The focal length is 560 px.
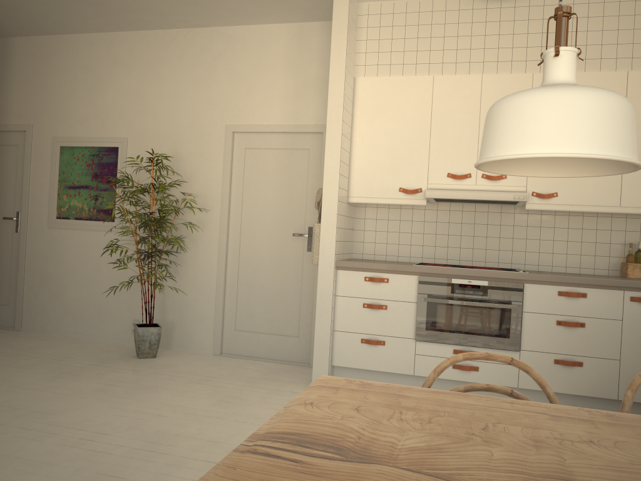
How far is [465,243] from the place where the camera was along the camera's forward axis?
432 centimetres

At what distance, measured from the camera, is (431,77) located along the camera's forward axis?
4082 mm

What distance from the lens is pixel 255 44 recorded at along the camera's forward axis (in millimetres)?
4819

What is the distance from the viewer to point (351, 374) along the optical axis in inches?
159

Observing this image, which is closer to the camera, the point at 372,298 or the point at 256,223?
the point at 372,298

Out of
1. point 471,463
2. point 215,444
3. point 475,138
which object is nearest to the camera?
point 471,463

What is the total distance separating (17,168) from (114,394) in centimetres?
305

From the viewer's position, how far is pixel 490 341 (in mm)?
3718

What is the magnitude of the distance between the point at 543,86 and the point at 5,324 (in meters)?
5.97

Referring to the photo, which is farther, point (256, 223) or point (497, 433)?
point (256, 223)

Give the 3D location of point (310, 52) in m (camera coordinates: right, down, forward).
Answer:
(-0.09, -1.55, 4.69)

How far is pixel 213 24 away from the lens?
4.87 m

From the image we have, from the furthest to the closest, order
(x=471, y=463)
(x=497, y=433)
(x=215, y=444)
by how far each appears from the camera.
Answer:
(x=215, y=444) > (x=497, y=433) > (x=471, y=463)

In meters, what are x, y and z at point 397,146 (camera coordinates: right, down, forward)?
(0.57, -0.67, 4.14)

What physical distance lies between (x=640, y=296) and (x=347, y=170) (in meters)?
2.13

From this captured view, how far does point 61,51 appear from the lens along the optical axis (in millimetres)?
5359

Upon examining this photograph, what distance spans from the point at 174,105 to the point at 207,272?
1544 millimetres

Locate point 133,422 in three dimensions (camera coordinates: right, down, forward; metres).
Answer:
(-1.05, 1.04, 3.11)

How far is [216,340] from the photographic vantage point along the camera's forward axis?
4868 millimetres

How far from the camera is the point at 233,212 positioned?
488cm

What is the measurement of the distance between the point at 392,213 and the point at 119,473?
9.15ft

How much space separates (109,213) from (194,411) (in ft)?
8.27

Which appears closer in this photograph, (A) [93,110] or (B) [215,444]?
(B) [215,444]
